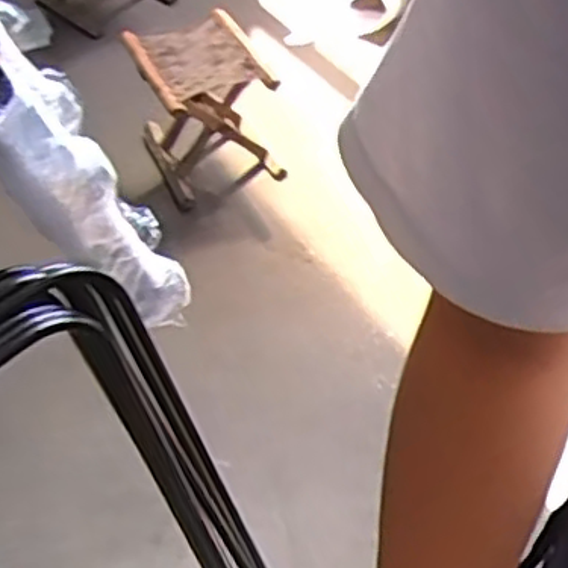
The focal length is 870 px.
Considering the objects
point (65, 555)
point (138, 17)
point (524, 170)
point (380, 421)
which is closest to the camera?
point (524, 170)

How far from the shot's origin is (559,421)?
33.4 cm

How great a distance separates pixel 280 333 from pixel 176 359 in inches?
8.51

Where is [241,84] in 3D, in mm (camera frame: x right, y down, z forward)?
(-87, -420, 1861)

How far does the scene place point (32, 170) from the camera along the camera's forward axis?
65.6cm

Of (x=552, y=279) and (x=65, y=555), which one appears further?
(x=65, y=555)

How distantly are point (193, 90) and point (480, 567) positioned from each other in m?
1.568

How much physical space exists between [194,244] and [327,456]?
563 millimetres

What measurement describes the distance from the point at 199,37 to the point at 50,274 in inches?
53.07

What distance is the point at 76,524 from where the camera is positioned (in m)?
1.342

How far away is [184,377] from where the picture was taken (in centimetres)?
154.1

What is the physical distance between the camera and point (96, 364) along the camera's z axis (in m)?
0.690

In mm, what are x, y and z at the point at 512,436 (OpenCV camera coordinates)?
(88, 59, 328)

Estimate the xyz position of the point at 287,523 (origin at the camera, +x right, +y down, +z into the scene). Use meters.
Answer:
(0.005, 0.377, 1.364)

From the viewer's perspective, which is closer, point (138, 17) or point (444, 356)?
point (444, 356)

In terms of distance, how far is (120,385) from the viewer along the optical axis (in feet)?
2.334

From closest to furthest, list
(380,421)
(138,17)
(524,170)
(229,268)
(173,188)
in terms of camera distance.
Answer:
(524,170)
(380,421)
(229,268)
(173,188)
(138,17)

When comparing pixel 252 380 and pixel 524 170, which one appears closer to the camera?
pixel 524 170

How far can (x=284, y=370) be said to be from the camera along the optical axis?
5.185 feet

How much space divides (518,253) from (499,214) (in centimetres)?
1.5

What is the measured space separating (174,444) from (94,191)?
22.7cm

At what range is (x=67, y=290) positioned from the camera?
638 mm

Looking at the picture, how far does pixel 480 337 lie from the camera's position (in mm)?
320
